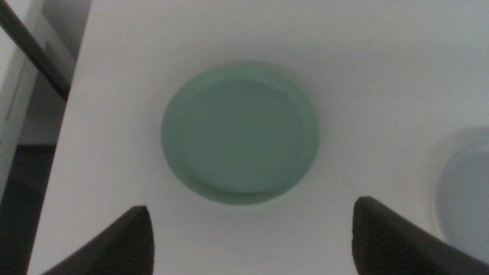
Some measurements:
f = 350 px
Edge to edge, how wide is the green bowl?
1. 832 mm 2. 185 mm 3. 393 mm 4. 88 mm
2. 185 mm
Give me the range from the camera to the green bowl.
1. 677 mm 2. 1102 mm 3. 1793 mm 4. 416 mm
4. 416 mm
